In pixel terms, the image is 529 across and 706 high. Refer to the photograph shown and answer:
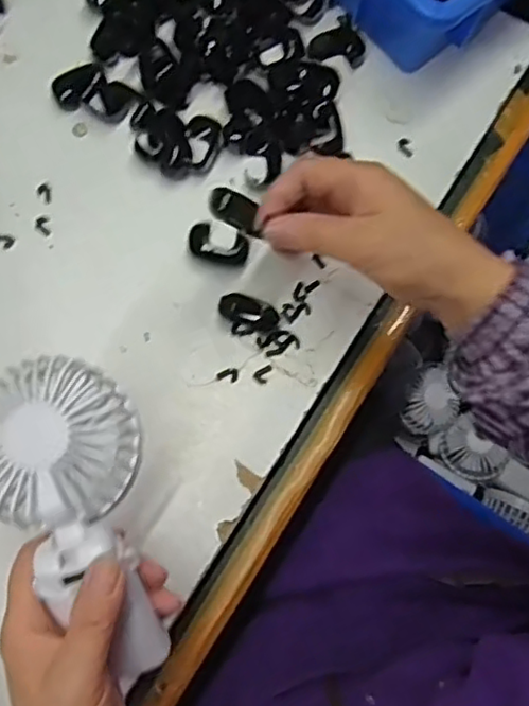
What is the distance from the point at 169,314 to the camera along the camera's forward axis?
47.4 centimetres

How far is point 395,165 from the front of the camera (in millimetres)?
521

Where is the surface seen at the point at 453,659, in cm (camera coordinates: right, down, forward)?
(10.2, 16.7, 37.0)

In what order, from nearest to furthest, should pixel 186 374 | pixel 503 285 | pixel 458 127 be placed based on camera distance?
pixel 503 285
pixel 186 374
pixel 458 127

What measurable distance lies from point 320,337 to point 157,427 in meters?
0.130

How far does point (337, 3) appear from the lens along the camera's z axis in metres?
0.547

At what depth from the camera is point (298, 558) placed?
55.9 centimetres

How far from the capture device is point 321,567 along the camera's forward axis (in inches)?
21.65

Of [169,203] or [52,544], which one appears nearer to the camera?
[52,544]

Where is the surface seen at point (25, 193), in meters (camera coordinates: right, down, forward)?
(-0.177, -0.118, 0.493)

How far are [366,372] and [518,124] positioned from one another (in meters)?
0.243

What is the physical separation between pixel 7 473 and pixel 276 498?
0.697 feet

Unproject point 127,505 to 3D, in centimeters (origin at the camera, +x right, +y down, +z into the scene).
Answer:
(-9.1, 10.1, 44.1)

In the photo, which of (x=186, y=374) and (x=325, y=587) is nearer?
(x=186, y=374)

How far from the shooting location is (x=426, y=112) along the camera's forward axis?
52.9 centimetres

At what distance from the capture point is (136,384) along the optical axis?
46.4 centimetres

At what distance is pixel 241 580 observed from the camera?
1.525 feet

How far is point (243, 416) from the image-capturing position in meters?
0.460

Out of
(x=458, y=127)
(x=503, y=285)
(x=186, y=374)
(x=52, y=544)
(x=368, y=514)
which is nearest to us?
(x=52, y=544)

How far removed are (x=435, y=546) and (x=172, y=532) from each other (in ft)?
0.764

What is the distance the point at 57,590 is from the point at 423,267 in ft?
0.833

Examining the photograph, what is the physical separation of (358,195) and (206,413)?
175 mm

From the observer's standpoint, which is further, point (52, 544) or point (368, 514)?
point (368, 514)
